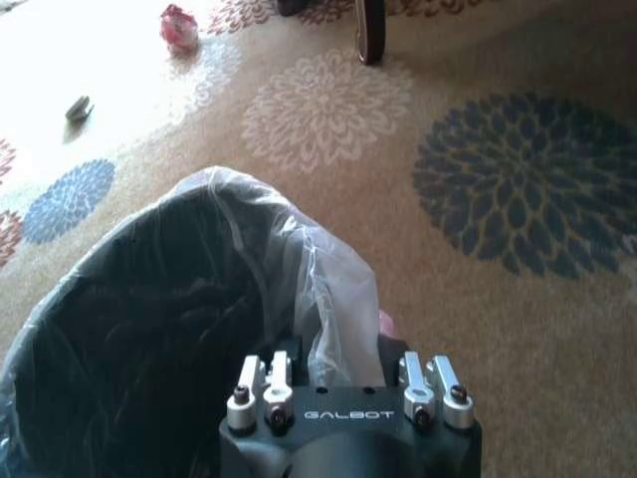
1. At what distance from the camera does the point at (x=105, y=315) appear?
approx. 23.0 centimeters
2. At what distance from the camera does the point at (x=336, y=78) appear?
approx. 87.4 centimeters
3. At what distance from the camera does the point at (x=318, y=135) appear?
approx. 74.8 centimeters
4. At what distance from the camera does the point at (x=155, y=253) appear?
approx. 24.1 centimeters
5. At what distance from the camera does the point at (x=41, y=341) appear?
approx. 20.2 centimeters
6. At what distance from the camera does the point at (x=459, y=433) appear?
approx. 13.1 centimeters
